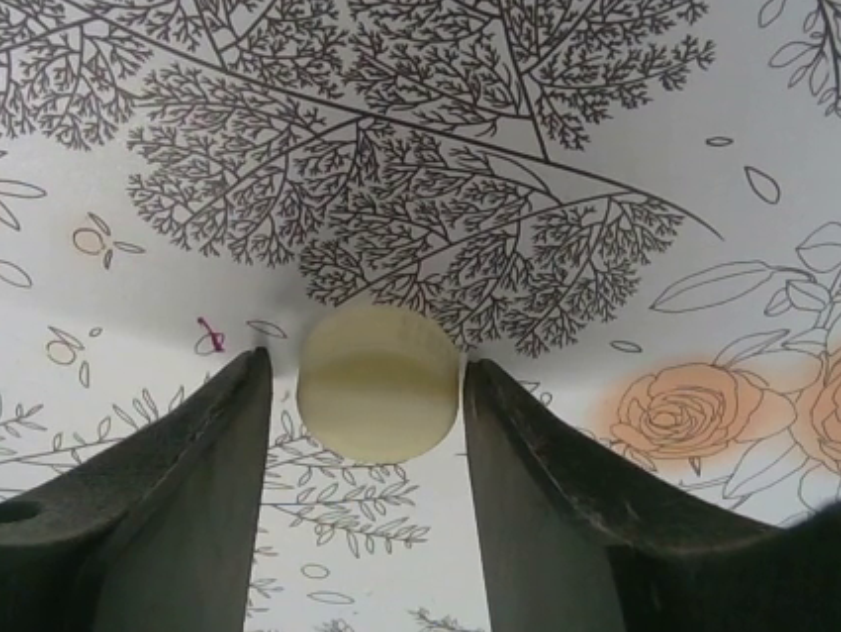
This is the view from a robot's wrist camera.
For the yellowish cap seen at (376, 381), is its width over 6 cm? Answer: nope
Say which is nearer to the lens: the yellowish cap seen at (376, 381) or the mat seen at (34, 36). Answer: Pretty sure it's the mat.
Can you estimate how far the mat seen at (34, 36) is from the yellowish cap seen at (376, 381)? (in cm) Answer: About 7.8 cm.
